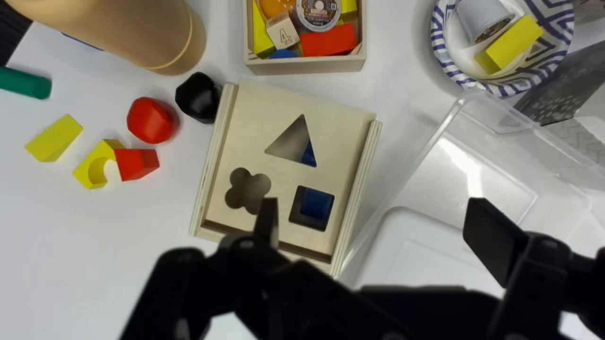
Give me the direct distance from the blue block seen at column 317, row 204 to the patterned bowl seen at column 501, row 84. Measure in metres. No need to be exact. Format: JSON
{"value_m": 0.26}
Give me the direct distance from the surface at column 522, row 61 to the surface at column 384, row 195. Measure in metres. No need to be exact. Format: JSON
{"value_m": 0.23}
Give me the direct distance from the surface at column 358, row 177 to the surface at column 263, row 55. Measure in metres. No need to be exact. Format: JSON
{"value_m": 0.20}
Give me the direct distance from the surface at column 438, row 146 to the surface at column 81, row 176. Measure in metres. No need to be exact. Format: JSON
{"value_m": 0.44}
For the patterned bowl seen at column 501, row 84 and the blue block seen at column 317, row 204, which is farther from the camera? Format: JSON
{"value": "patterned bowl"}
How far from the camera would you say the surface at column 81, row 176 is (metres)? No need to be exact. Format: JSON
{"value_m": 0.43}
